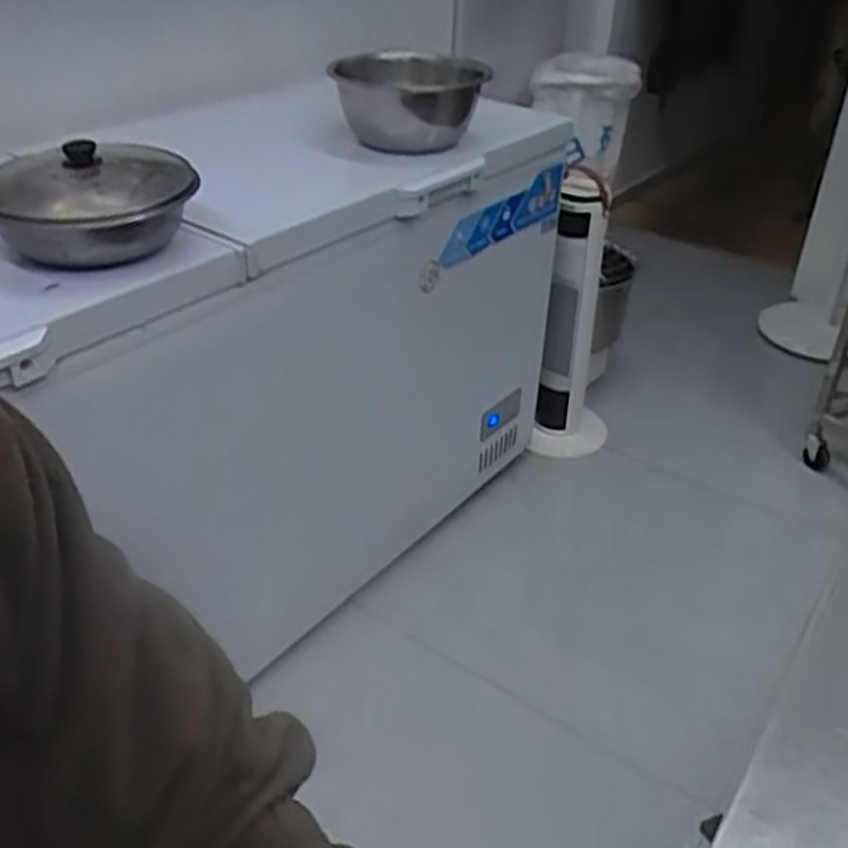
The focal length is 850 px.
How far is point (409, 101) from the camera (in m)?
1.247
